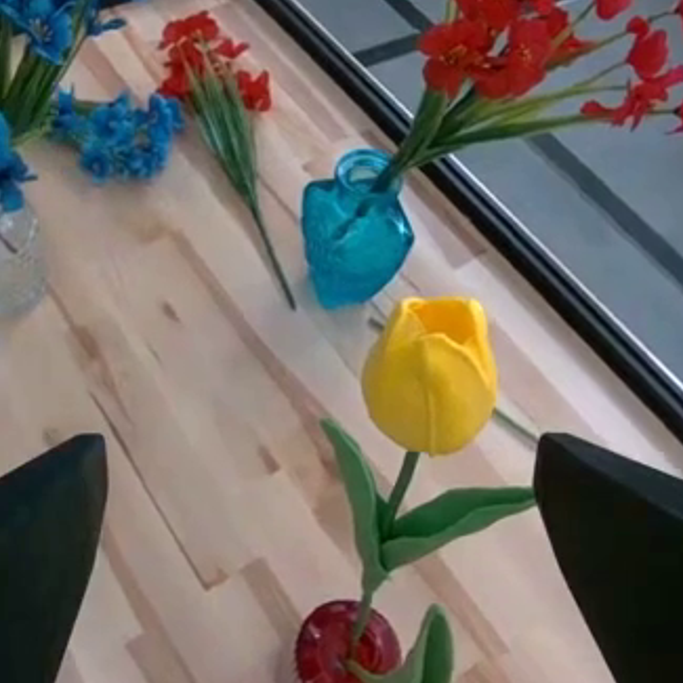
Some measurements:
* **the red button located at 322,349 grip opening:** not in this picture
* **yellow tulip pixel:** 431,375
